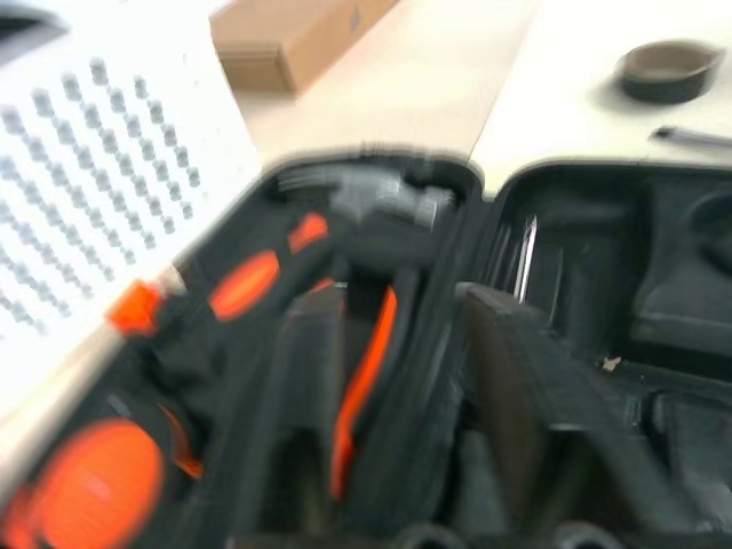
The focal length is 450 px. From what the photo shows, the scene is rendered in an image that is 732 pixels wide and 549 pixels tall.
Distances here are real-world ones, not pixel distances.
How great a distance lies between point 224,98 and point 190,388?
0.17 metres

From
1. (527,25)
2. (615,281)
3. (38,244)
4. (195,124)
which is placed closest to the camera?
(615,281)

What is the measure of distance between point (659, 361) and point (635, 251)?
0.05 metres

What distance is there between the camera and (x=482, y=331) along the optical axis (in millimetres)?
82

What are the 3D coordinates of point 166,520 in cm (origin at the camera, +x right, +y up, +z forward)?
(-6.3, -7.7, 14.1)

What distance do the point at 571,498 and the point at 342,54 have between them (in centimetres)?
44.6

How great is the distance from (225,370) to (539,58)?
0.32m

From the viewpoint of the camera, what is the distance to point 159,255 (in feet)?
0.87

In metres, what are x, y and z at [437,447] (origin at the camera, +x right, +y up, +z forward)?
(0.022, -0.054, 0.140)

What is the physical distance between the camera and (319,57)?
1.343 ft

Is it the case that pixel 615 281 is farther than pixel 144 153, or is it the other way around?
pixel 144 153

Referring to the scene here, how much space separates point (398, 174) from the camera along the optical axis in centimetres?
23.8

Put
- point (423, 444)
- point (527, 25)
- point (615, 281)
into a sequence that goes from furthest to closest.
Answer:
point (527, 25) > point (615, 281) > point (423, 444)

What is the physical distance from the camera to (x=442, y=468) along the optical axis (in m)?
0.14

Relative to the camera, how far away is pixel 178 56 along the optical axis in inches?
9.22

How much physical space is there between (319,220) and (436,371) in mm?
102

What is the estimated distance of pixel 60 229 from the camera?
0.22 m

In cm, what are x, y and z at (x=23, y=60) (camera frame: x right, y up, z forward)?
(-14.4, 9.0, 18.8)

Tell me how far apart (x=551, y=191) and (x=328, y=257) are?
10.7 centimetres

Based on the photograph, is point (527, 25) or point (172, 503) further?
point (527, 25)

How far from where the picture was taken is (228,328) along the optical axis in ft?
0.62

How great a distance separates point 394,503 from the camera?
0.13m

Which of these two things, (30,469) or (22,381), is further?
(22,381)
